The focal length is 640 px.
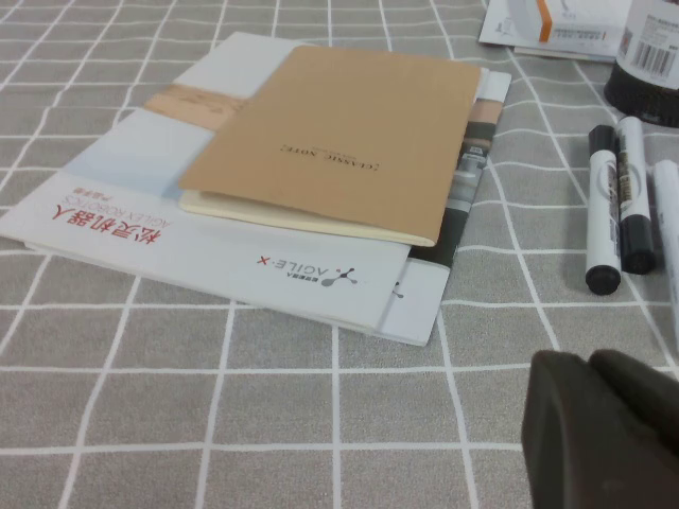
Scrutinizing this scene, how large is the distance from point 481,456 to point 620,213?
6.77 inches

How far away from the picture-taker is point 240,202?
1.155 feet

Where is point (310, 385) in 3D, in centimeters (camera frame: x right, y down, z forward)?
(-1.0, 5.2, 27.2)

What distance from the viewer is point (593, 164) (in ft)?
1.257

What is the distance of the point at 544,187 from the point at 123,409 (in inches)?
10.38

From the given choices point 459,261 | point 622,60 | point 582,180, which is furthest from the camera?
point 622,60

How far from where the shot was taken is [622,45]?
44.6 centimetres

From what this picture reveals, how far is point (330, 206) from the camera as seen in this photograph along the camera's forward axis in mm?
344

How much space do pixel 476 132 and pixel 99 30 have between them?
0.356 meters

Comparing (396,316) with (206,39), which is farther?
(206,39)

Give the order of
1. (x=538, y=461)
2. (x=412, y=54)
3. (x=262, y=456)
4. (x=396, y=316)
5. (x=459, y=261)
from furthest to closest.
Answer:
(x=412, y=54), (x=459, y=261), (x=396, y=316), (x=262, y=456), (x=538, y=461)

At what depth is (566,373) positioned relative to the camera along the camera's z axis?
0.101 meters

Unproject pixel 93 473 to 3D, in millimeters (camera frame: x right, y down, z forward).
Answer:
(-89, 79, 243)

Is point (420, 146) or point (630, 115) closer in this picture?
point (420, 146)

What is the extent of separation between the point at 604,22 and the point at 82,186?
429mm

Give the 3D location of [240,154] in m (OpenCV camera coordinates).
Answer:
(-0.055, -0.065, 0.380)

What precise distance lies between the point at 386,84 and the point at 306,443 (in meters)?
0.287

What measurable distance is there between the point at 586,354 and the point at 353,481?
12.0cm

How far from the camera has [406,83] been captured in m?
0.456

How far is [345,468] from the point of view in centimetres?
24.3

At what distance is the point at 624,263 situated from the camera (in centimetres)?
32.2

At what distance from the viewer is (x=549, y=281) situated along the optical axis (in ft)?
1.052

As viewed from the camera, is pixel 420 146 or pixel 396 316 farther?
pixel 420 146
